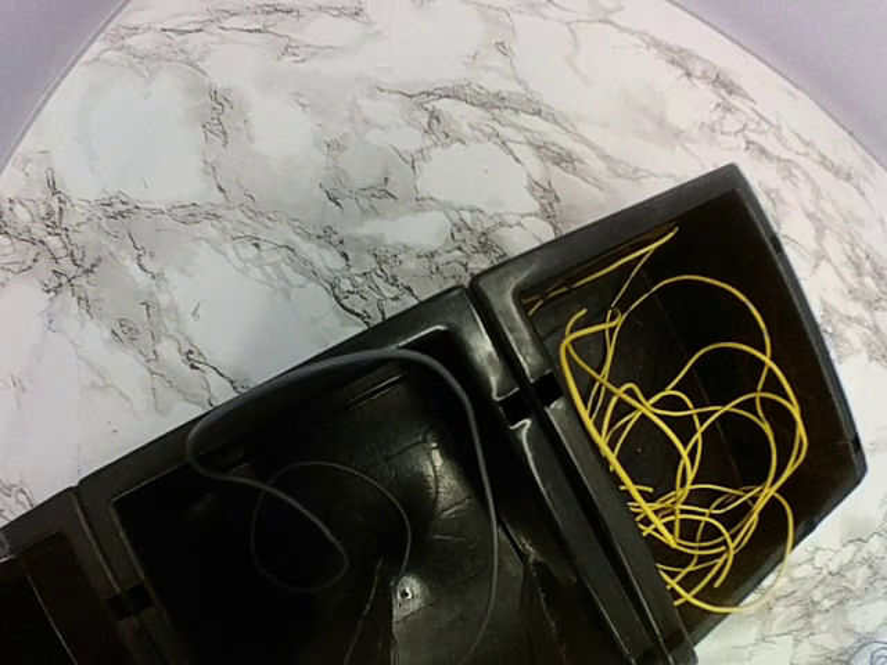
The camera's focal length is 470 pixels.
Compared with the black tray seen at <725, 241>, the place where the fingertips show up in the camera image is lower.
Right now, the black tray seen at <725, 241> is 15 centimeters from the gripper tips.
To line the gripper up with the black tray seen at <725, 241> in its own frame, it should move 10 centimeters right and 6 centimeters up.
